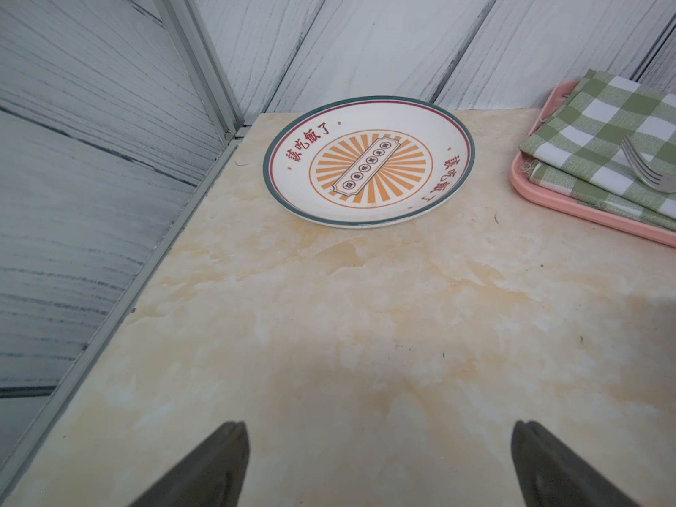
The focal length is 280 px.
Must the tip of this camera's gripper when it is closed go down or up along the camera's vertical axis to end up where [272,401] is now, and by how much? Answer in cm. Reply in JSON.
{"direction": "down", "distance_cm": 2.8}

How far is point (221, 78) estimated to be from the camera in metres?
0.369

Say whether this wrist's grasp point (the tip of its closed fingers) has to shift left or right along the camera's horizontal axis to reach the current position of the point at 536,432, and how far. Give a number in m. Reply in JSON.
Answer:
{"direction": "right", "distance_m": 0.046}

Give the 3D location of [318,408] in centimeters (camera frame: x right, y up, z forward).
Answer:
(-1.0, -8.4, 16.2)

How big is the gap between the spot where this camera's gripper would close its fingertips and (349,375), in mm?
79

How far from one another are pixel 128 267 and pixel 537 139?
1.345 feet

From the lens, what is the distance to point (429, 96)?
346 millimetres

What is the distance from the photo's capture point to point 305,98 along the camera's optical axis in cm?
38.2

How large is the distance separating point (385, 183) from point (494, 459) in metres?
0.209

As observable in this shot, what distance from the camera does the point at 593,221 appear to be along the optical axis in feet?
0.670

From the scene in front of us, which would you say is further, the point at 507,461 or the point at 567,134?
the point at 567,134

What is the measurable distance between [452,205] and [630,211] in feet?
0.429

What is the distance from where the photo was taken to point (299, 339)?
0.190 meters

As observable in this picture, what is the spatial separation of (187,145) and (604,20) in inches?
18.20

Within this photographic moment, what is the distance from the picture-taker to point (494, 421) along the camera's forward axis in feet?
0.463

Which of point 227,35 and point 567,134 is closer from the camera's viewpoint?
point 567,134

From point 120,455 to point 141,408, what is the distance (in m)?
0.023

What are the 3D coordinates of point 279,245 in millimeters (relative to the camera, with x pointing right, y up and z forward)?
(-47, 5, 245)

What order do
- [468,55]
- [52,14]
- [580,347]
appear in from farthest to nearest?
[468,55]
[52,14]
[580,347]

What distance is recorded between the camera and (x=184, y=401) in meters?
0.179

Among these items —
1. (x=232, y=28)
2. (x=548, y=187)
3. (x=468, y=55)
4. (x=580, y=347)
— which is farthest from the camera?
(x=232, y=28)

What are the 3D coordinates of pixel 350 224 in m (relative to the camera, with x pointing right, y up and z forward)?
(0.011, 0.021, 0.226)

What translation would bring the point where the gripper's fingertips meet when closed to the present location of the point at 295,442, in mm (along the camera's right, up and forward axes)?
(-33, -42, 61)

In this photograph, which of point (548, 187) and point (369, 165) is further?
point (369, 165)

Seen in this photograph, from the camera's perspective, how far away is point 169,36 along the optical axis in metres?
0.333

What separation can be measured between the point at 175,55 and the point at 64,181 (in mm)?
175

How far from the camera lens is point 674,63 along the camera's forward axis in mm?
269
